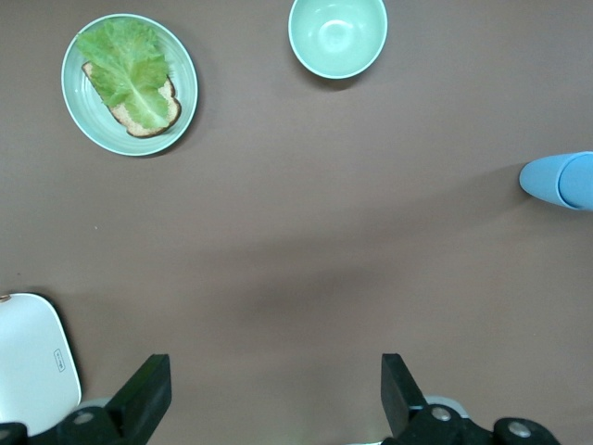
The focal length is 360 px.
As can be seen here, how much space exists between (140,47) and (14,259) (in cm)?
41.1

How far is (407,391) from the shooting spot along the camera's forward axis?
117 mm

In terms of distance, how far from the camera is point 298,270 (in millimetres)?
607

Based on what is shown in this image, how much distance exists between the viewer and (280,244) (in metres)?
0.599

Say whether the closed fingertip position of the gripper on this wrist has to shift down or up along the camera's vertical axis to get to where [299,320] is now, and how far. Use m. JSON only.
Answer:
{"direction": "down", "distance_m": 0.101}

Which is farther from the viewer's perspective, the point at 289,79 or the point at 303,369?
the point at 303,369

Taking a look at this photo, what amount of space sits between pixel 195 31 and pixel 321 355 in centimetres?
56.6

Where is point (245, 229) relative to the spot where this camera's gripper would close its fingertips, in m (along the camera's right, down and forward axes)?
(-0.079, -0.057, 0.429)

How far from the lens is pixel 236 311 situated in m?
0.621

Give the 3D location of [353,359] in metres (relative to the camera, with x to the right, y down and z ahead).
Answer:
(0.096, 0.237, 0.639)

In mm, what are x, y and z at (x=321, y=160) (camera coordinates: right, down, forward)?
(34, -105, 574)

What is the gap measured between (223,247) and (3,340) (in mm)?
328

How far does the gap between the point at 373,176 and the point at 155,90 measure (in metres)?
0.358

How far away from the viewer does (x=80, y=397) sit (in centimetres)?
63.6

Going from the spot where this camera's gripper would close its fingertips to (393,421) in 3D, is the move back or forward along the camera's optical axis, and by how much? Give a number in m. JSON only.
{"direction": "back", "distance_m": 0.035}

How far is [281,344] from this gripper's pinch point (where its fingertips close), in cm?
49.1

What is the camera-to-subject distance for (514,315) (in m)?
0.626

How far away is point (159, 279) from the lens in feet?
1.997

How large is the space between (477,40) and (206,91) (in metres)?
0.422

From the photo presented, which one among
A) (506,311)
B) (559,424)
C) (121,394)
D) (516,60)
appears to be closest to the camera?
(121,394)

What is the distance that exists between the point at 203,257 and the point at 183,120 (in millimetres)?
220

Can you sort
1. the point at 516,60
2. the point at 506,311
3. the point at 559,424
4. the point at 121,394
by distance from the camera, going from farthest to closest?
1. the point at 559,424
2. the point at 506,311
3. the point at 516,60
4. the point at 121,394

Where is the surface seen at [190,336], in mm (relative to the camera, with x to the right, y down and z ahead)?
(-192, 192, 629)

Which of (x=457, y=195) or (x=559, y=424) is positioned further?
(x=559, y=424)

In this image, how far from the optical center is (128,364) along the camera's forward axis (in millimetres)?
639

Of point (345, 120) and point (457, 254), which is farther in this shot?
point (457, 254)

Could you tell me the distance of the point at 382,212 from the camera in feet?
1.936
